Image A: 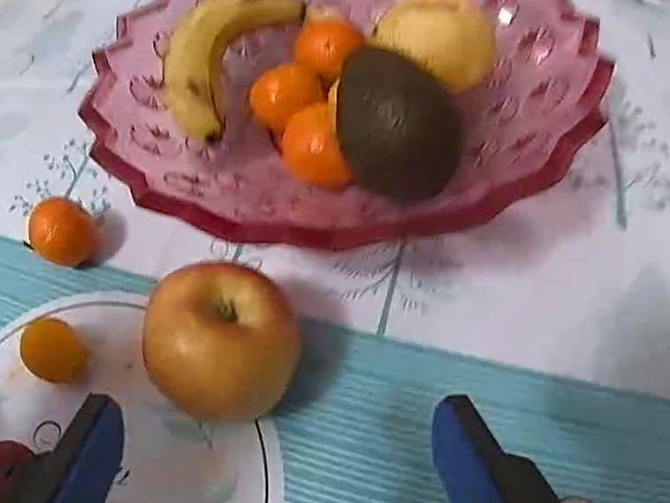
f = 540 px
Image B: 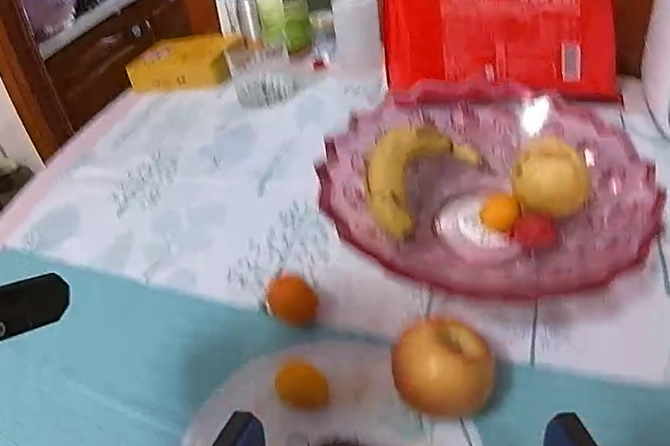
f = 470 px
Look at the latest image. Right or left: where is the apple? Right.
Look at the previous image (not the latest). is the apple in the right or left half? Left.
